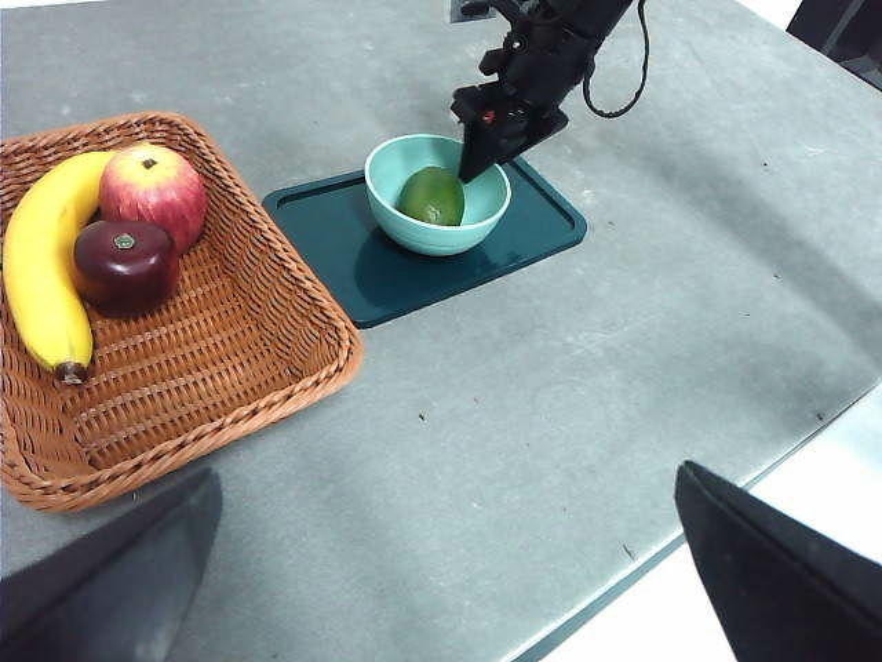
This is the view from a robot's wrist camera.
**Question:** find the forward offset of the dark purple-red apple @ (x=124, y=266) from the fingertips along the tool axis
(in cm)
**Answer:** 26.9 centimeters

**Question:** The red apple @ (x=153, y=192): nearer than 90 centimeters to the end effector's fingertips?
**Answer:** yes

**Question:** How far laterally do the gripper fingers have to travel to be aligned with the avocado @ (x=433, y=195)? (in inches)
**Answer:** left: 0.6 inches

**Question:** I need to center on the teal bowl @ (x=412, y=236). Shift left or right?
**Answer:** left

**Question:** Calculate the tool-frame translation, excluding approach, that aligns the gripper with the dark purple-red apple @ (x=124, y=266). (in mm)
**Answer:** left: 200 millimeters, then down: 26 millimeters

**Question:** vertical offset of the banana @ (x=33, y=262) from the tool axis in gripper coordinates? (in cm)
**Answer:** down: 2.5 centimeters

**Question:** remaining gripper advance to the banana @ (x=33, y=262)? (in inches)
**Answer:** 10.8 inches

